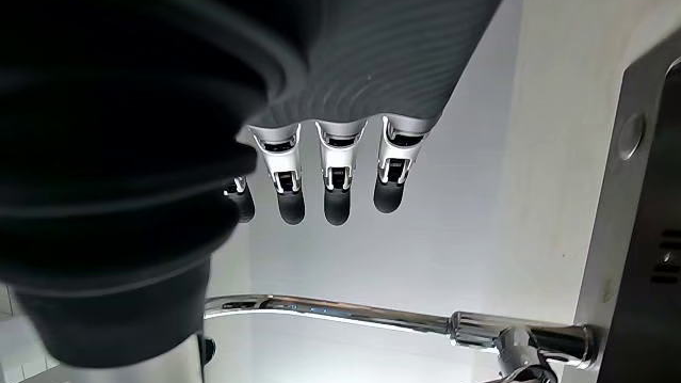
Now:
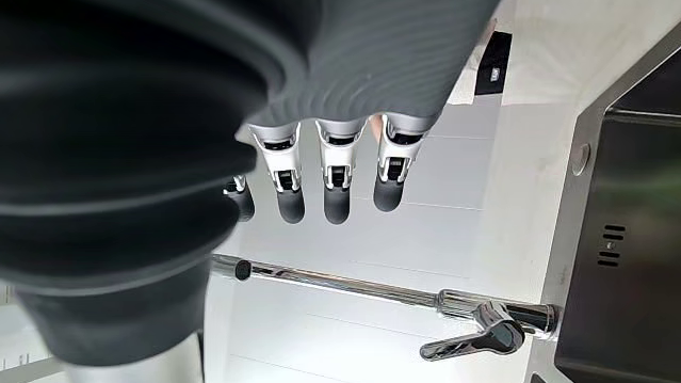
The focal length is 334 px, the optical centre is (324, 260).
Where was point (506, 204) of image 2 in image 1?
[539, 170]
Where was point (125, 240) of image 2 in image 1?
on the gripper
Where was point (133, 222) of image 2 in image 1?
on the gripper
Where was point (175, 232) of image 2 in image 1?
on the gripper
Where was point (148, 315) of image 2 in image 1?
on the gripper
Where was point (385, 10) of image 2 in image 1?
moved
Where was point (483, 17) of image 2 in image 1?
on the gripper
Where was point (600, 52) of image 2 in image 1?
out of view
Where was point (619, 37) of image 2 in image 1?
out of view
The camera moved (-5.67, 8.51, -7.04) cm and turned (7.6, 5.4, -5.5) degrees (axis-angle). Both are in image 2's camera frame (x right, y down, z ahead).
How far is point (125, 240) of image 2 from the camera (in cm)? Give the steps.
Match in image 1: it moves with the camera, so can't triangulate
Estimated depth ≈ 5.1 cm
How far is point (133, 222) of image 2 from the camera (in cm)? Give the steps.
Match in image 1: it moves with the camera, so can't triangulate
Estimated depth ≈ 5.1 cm
